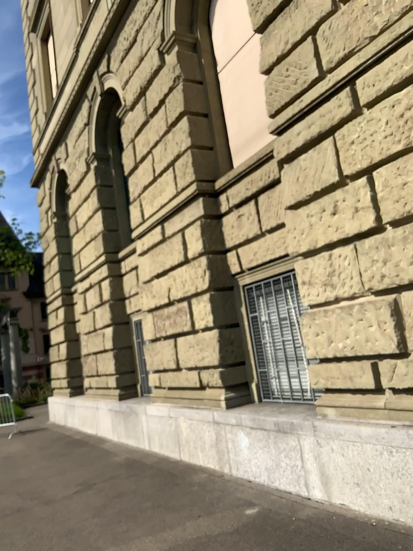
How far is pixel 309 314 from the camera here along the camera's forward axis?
177 inches

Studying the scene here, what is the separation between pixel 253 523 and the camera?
3.98 meters

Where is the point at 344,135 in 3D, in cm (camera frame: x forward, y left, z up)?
(405, -121, 117)

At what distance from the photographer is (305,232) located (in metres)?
4.48

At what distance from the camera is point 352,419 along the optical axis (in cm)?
398

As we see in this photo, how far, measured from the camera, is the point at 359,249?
13.0 feet

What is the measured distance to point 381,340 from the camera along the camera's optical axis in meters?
3.74

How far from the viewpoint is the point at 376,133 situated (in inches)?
147

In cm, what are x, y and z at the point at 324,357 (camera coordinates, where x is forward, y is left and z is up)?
(427, -110, -81)

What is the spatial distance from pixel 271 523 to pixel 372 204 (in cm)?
280

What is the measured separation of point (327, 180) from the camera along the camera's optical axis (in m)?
4.23

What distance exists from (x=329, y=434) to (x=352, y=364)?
70 centimetres

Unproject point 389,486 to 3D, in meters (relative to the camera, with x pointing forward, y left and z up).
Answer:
(3.47, -1.38, -1.62)

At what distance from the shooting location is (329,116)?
4219mm
